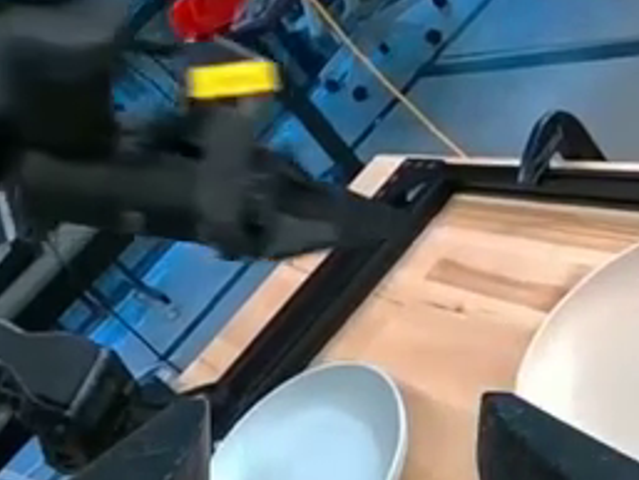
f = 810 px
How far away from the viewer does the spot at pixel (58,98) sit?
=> approximately 15.2 in
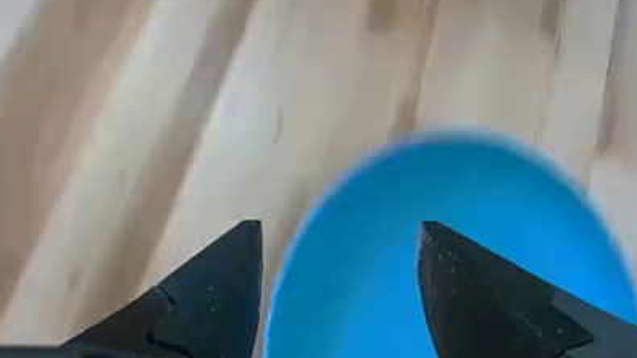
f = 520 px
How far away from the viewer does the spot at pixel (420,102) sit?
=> approximately 11.5 in
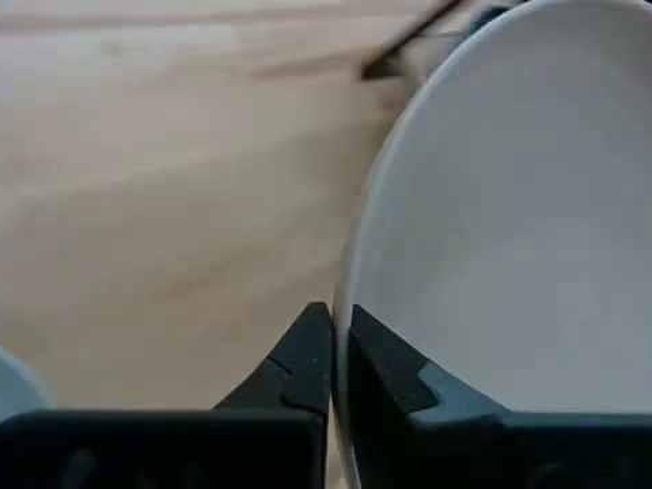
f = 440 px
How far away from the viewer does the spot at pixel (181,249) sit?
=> approximately 10.0 in
